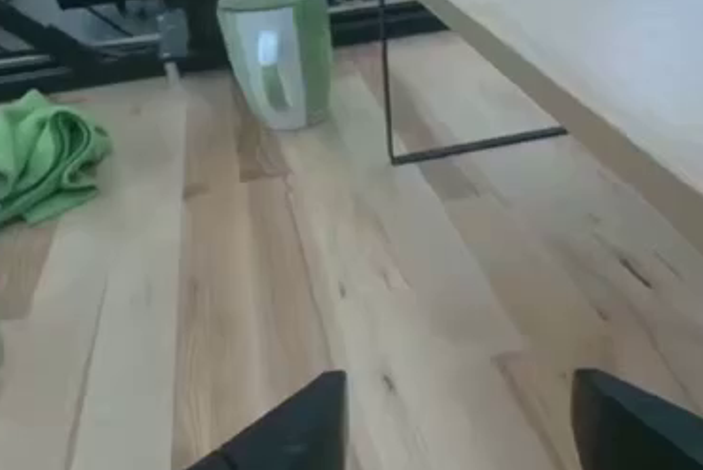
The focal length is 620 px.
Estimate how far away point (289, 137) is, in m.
0.53
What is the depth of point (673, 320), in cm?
32.1
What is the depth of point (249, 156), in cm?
50.6
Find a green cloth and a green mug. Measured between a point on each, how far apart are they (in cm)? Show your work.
Green cloth: at (38, 147), depth ~ 46.7 cm
Green mug: at (274, 23), depth ~ 46.6 cm
Offset across the image ~ 20.3 cm
Depth offset = 46.7 - 46.6 = 0.1 cm
Straight-line distance = sqrt(offset across the image**2 + depth offset**2) = sqrt(20.3**2 + 0.1**2) = 20.3 cm
